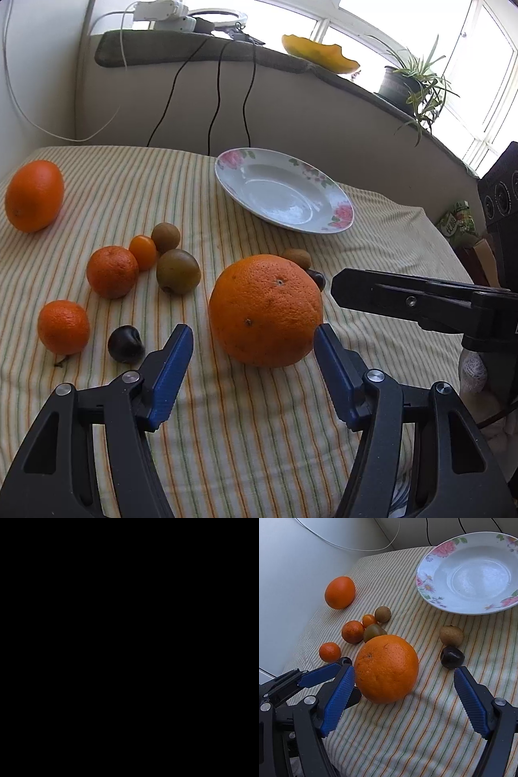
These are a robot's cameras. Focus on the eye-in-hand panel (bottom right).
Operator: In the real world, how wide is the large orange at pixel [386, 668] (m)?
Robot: 0.063 m
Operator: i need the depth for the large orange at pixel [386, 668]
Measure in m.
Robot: 0.137 m
